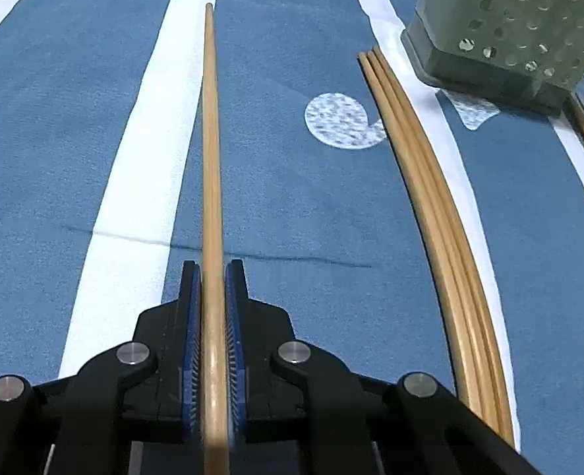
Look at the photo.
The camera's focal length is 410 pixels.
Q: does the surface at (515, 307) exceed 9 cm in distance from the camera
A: yes
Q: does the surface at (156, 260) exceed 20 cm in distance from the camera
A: no
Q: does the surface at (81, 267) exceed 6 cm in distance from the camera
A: yes
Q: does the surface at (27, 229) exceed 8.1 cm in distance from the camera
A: yes
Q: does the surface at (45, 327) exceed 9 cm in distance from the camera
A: yes
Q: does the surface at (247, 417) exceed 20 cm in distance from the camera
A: no
